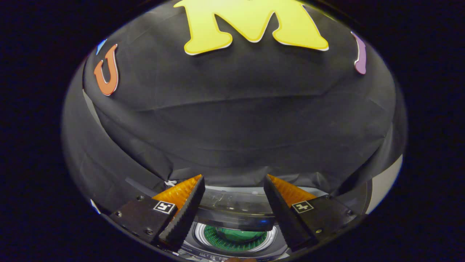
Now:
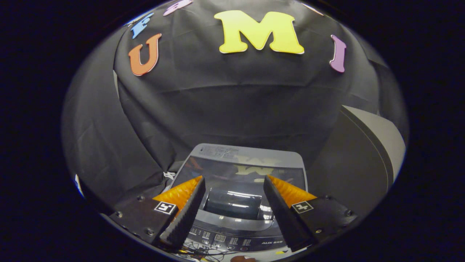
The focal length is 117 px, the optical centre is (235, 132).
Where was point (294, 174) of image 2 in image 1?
hidden
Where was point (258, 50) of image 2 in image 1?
[252, 43]
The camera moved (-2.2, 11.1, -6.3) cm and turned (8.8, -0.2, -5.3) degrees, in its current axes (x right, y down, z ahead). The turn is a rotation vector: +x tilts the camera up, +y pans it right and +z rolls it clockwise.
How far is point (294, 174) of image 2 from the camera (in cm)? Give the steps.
In image 1: hidden, so can't triangulate
Depth by eye ≈ 26.2 cm
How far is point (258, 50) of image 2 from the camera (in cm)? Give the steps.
In image 1: (252, 43)
Lens distortion: too large to triangulate
Depth by eye ≈ 29.1 cm
